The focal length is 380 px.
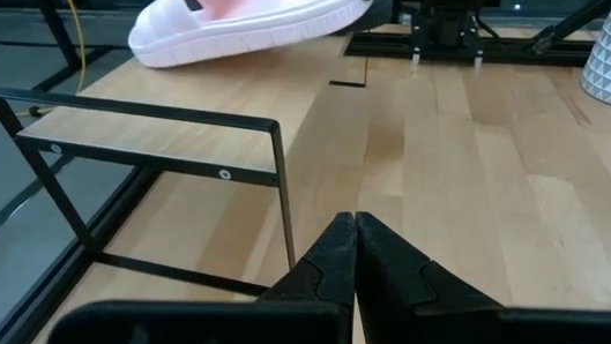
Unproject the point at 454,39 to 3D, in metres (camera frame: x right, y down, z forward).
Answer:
(0.262, -0.232, 0.639)

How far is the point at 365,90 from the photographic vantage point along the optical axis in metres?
0.592

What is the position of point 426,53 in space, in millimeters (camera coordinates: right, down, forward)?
(216, -210, 650)

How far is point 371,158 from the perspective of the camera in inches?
18.17

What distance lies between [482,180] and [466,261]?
121mm

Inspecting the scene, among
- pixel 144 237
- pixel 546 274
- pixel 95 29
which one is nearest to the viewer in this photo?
pixel 546 274

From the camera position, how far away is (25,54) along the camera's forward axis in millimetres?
3007

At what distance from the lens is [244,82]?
32.6 centimetres

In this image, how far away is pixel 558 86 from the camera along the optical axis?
1.875 feet

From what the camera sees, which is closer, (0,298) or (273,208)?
(273,208)

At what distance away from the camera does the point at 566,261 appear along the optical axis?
1.092 ft

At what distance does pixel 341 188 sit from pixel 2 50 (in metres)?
3.793

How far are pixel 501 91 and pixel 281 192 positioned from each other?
47.9 cm

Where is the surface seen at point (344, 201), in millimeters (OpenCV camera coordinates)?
(43, 32, 408)

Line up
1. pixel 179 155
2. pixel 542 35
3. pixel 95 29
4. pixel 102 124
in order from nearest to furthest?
pixel 179 155, pixel 102 124, pixel 542 35, pixel 95 29

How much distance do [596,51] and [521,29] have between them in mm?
214

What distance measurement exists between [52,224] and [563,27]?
6.101 feet

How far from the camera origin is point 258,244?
372 millimetres

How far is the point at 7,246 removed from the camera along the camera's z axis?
1.527m

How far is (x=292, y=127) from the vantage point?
0.268 metres

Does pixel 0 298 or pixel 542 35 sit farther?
pixel 0 298

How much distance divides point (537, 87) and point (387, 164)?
1.049ft
